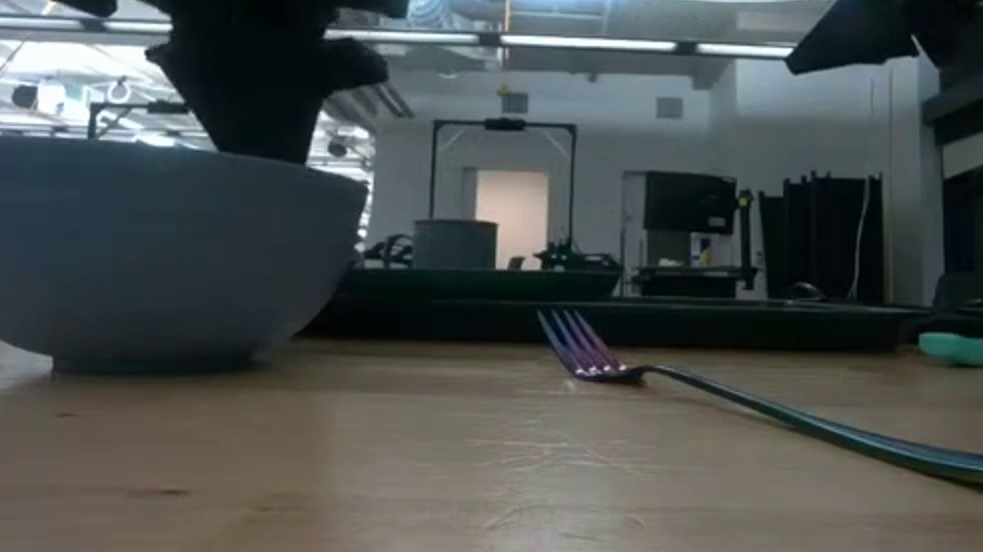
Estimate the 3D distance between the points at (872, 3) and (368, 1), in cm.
29.6
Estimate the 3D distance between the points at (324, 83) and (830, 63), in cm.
31.4
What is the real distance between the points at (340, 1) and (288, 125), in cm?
7.1
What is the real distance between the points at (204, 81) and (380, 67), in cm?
10.8
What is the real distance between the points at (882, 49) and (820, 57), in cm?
3.8
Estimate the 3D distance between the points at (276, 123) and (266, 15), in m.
0.058
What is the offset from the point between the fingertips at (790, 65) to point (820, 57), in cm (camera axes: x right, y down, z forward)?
1.2, 0.0, -2.1
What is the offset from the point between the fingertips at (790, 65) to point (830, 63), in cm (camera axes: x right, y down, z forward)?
2.2, 0.1, -1.2
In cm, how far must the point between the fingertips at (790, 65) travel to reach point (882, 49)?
5.6
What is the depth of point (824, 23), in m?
0.414
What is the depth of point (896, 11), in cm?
37.0
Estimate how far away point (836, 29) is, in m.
0.409
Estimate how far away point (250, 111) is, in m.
0.307
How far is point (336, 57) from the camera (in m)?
0.397
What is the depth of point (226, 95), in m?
0.312
